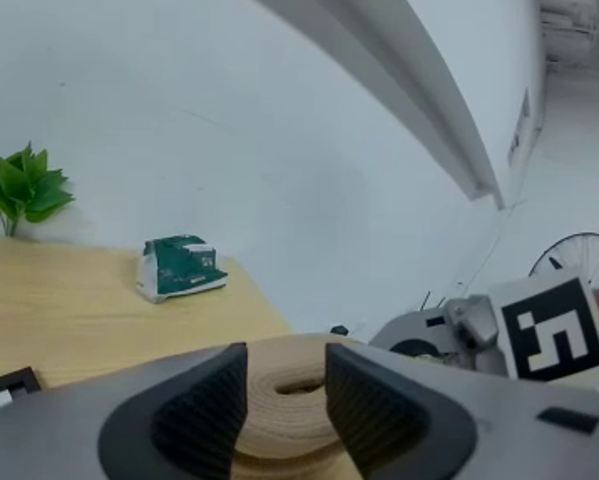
Camera distance of pixel [487, 328]?
Answer:
By my estimate, pixel [487, 328] is 138 mm from the camera.
Camera distance of pixel [225, 412]?
Answer:
By my estimate, pixel [225, 412] is 88 mm from the camera.
Camera distance of pixel [112, 40]?
Answer:
By my estimate, pixel [112, 40] is 296 mm from the camera.
